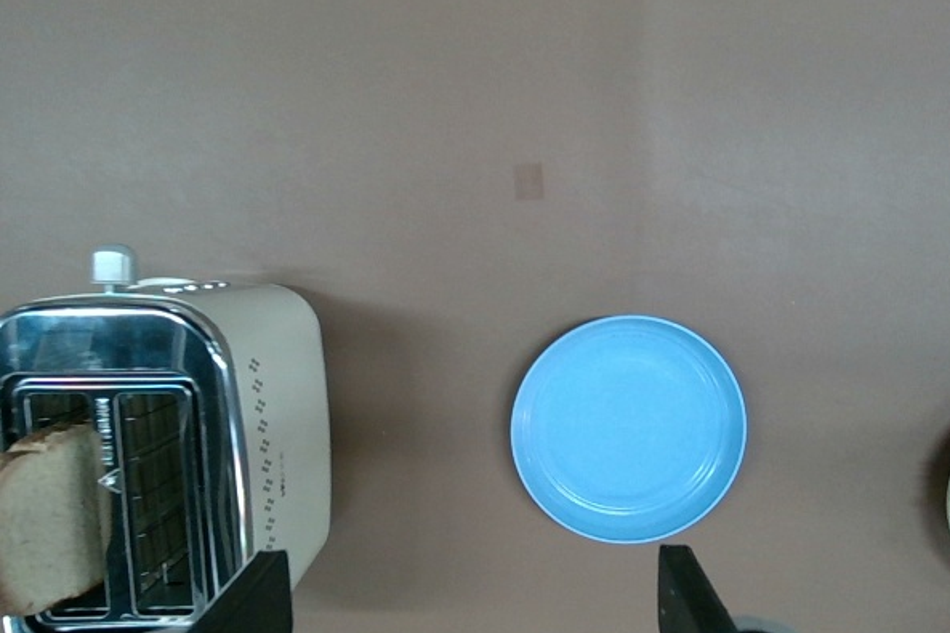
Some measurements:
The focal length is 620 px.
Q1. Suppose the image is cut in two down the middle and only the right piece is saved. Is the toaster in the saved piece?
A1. no

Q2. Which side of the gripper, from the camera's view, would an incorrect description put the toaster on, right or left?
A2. right

